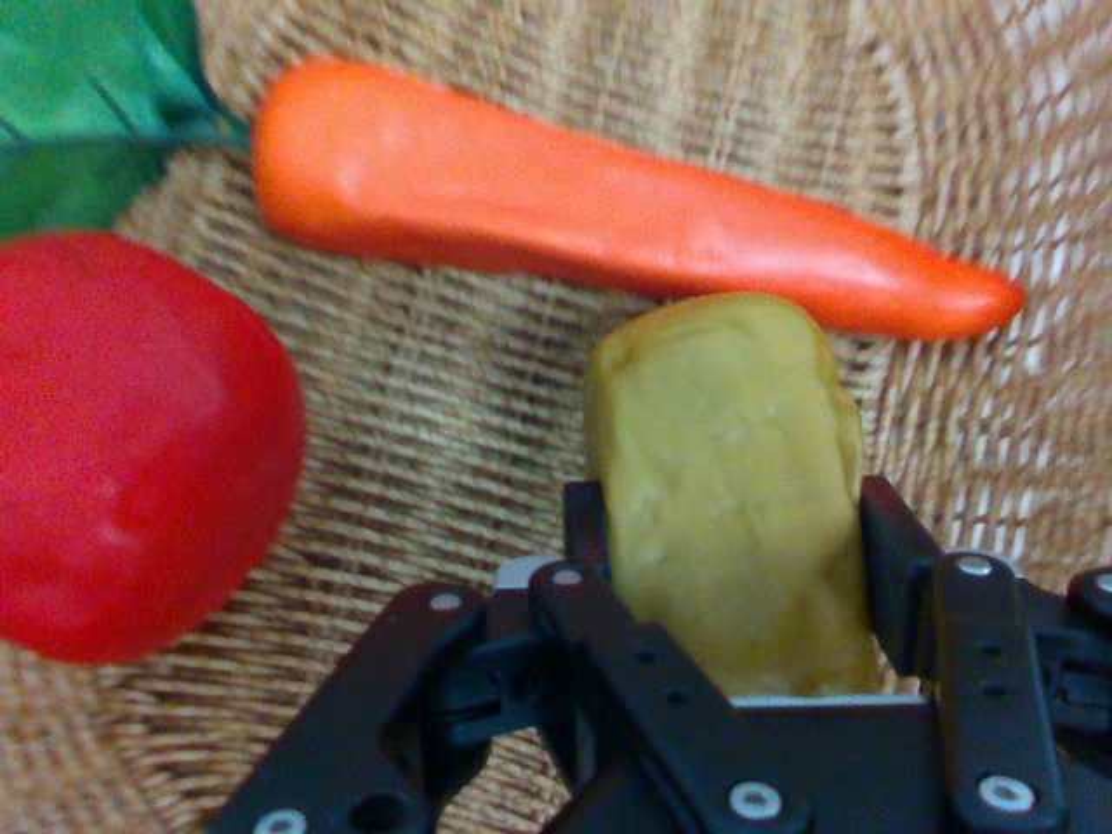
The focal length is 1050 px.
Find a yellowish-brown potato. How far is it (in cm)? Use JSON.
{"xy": [730, 480], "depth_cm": 18.3}
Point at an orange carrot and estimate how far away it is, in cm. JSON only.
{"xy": [591, 193], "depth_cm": 23.5}
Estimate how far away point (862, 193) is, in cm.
26.6
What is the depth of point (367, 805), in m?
0.101
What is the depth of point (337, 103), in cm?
22.5
